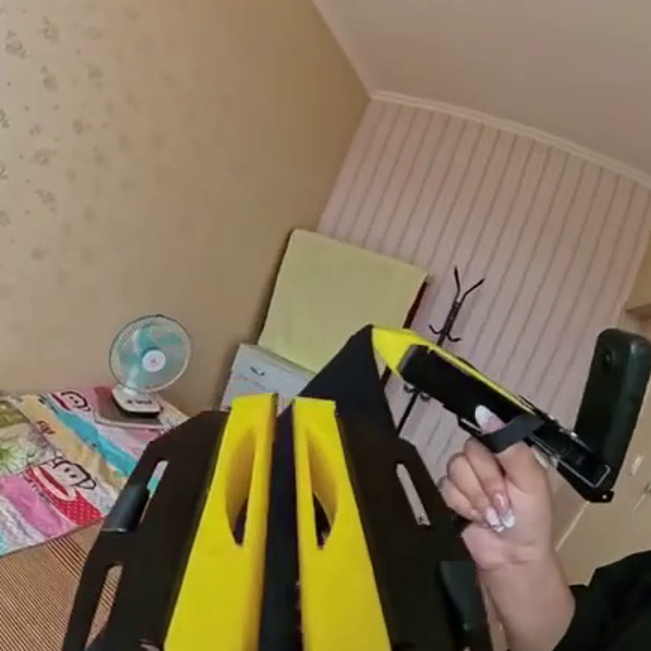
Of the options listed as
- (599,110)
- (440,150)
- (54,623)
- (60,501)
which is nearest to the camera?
(54,623)

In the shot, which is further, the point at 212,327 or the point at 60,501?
the point at 212,327

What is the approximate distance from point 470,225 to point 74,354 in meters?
3.016

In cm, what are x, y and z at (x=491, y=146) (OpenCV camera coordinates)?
(141.2, -156.5, 337.8)

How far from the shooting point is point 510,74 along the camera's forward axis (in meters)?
2.664

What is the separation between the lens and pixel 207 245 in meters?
2.693

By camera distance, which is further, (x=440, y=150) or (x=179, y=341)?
(x=440, y=150)

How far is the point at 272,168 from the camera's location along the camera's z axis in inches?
117.41

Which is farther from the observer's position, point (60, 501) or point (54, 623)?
point (60, 501)

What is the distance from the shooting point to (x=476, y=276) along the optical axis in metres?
3.318

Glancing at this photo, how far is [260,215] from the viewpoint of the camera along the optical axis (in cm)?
308.7

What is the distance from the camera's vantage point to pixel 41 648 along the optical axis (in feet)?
2.192

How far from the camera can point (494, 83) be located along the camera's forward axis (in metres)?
2.868

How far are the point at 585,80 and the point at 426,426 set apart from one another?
2819 millimetres

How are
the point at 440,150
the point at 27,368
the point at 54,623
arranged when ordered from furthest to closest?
the point at 440,150 → the point at 27,368 → the point at 54,623

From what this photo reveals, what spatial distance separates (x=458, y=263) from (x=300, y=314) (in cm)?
134.5

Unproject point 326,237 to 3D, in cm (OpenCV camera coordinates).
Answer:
(1.1, -71.1, 342.0)

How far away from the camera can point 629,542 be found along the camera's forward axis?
4.771 ft

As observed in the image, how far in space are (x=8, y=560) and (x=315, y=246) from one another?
2.998m

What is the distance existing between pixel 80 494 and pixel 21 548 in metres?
0.381

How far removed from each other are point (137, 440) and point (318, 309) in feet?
6.153

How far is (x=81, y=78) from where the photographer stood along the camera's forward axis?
149.4 centimetres

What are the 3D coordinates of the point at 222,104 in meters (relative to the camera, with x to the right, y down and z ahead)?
(-0.568, -1.318, 2.298)
